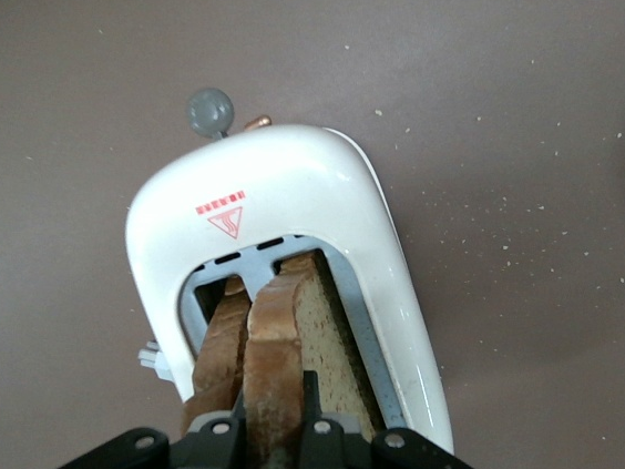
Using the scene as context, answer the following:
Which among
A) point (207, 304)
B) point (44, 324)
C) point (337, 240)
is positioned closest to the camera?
point (337, 240)

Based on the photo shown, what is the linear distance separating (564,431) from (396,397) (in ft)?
0.859

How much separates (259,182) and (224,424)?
0.103 m

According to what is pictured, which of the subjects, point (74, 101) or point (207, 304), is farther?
point (74, 101)

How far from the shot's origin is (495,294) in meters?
0.353

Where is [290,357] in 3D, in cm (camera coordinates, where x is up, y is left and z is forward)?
(-3.7, 0.7, 13.1)

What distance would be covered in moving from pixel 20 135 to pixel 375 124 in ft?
0.988

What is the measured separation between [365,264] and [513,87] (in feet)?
0.717

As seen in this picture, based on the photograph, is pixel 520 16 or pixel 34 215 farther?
pixel 34 215

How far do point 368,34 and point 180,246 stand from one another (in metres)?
0.225

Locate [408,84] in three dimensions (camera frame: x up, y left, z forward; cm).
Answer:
(11.4, -7.3, 32.7)

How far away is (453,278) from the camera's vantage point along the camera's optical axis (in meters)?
0.354

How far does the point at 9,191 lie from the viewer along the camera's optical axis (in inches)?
14.72

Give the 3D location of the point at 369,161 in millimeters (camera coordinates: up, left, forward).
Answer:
(58, -45, 341)

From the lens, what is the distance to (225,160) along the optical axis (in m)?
0.193

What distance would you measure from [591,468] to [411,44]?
0.389m

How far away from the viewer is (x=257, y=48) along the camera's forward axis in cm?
33.2

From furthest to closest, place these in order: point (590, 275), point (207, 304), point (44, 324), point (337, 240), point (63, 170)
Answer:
point (44, 324), point (63, 170), point (590, 275), point (207, 304), point (337, 240)

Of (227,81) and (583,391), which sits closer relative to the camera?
(227,81)

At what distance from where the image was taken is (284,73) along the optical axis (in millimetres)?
334

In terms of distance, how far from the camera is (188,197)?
19.4 cm

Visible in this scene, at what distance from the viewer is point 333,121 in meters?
0.338

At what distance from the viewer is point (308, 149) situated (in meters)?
0.189
